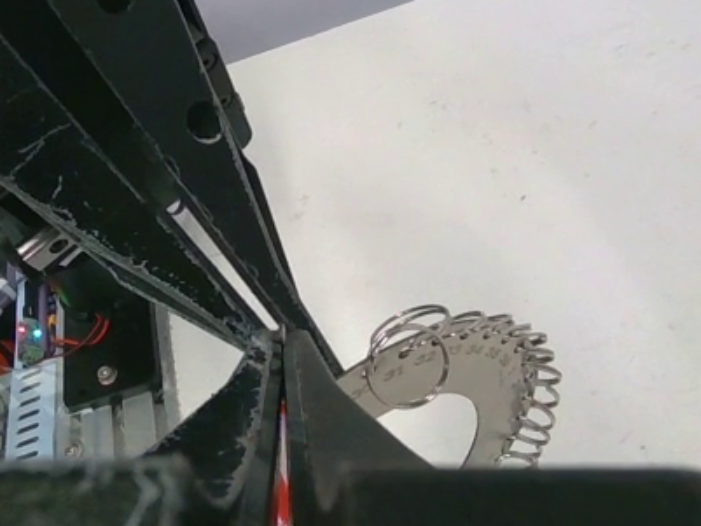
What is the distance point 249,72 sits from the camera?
66.9 centimetres

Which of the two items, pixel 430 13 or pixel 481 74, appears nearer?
pixel 481 74

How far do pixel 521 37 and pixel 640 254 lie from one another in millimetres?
257

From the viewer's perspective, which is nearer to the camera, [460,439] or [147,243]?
[147,243]

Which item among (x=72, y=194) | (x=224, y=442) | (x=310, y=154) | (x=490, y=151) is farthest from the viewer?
(x=310, y=154)

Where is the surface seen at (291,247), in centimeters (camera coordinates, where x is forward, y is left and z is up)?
(51.3, 4.6, 1.2)

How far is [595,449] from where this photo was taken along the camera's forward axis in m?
0.382

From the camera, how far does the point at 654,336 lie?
1.373 ft

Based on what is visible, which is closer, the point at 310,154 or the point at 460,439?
the point at 460,439

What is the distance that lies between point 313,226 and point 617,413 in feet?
0.812

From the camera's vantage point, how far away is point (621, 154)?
0.513 metres

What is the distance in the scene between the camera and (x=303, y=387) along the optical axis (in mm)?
108

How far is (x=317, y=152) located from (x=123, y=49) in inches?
17.75

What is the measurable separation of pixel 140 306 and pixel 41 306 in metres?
0.100

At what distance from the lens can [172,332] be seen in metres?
0.481

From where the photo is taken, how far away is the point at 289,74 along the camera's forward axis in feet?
2.145

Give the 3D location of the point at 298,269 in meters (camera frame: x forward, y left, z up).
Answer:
(0.498, 0.039, -0.005)

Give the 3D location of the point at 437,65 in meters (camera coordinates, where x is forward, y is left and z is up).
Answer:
(0.618, -0.077, 0.177)

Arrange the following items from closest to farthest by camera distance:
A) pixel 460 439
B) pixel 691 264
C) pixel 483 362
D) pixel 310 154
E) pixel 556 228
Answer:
1. pixel 483 362
2. pixel 460 439
3. pixel 691 264
4. pixel 556 228
5. pixel 310 154

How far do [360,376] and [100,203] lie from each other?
0.077 meters

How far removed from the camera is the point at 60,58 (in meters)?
0.129

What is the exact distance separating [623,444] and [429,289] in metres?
0.152

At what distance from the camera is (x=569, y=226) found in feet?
1.578
